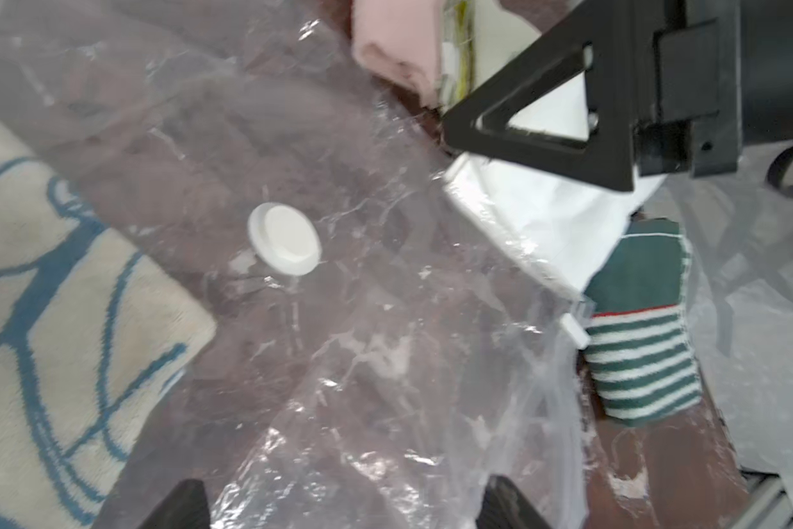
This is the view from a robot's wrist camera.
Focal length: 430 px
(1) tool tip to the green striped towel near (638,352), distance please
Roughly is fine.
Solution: approx 17 inches
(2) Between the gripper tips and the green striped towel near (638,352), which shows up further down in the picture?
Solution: The gripper tips are further down in the picture.
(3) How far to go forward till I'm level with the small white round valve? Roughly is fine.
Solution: 9 inches more.
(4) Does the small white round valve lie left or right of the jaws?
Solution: Should be left.
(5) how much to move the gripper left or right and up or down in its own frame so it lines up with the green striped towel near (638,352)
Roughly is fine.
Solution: You'd move 11 inches to the right and 7 inches down.
